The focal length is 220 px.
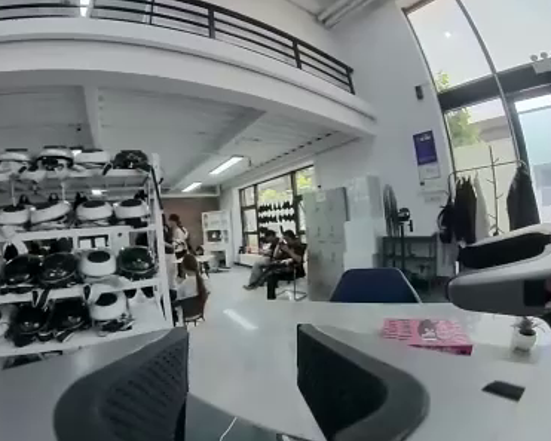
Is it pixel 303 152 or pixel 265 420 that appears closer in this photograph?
pixel 265 420

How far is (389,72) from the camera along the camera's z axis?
3.17 meters

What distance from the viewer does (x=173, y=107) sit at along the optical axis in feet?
7.97

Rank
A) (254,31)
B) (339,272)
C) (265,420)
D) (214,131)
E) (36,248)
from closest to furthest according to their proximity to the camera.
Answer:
(265,420) < (36,248) < (254,31) < (214,131) < (339,272)

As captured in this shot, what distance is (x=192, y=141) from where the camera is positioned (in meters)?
3.54

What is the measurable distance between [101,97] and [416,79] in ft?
13.98

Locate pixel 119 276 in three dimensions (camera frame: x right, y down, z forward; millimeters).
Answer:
(-1132, 427, 1381)

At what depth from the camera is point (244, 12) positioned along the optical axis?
8.217 feet

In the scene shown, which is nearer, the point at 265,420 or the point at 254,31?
the point at 265,420

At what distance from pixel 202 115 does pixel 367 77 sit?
2917 millimetres

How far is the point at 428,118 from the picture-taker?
2.87m

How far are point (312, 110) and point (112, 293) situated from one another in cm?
288.0

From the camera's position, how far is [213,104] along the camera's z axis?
8.373 ft

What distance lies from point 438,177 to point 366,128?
1319 millimetres

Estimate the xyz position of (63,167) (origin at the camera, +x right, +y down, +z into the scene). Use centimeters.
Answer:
(-146.7, -38.1, 113.0)

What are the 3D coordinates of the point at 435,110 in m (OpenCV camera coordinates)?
(2.351, -1.545, 2.774)

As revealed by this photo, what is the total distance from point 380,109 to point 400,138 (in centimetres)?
61.9

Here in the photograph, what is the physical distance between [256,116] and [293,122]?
92.0cm

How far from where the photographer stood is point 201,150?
4.03m

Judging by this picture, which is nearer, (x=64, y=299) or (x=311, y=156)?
(x=64, y=299)

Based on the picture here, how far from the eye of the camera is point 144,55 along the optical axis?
137.3cm

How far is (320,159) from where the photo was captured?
447.1 cm

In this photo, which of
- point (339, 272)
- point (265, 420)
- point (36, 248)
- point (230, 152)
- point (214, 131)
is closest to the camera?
point (265, 420)
